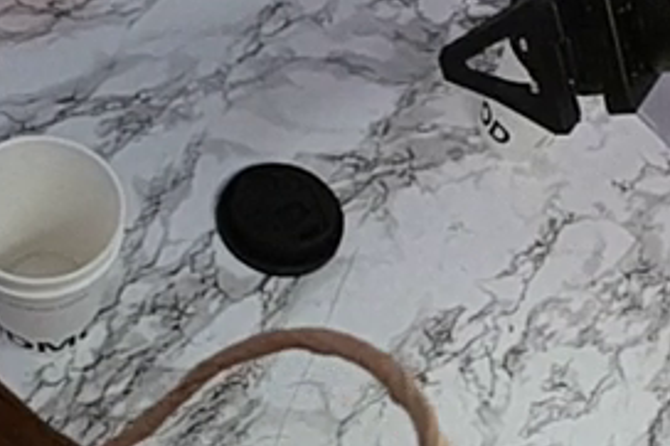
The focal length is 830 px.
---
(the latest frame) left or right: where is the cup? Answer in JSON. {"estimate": "left"}
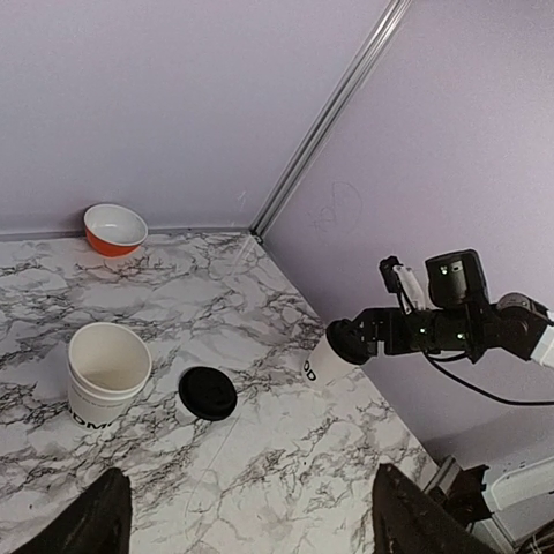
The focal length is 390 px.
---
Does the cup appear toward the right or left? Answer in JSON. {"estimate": "left"}
